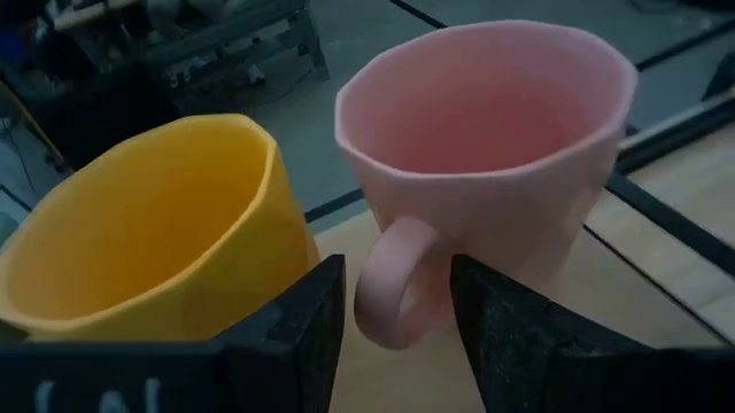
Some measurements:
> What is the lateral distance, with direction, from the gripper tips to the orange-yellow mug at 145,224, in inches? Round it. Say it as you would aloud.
left: four inches
